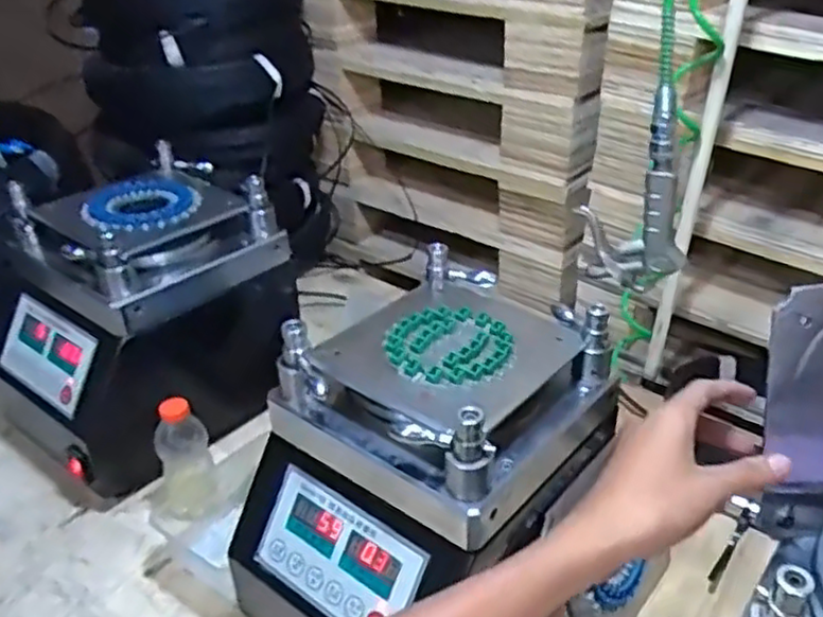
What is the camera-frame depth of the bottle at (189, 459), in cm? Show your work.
Opposite edges: (186, 399), (185, 522)
Real size across the view ≈ 12.9 cm
Apparent size = √((186 - 185)² + (522 - 399)²) = 123 px
Focal length ≈ 750 px
Distance = focal length · real size / apparent size = 750 · 12.9 / 123 = 78.7 cm
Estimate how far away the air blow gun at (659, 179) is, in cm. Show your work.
Opposite edges: (658, 86), (668, 276)
Real size across the view ≈ 16.1 cm
Apparent size = √((668 - 658)² + (276 - 86)²) = 190 px
Distance = focal length · real size / apparent size = 750 · 16.1 / 190 = 63.6 cm
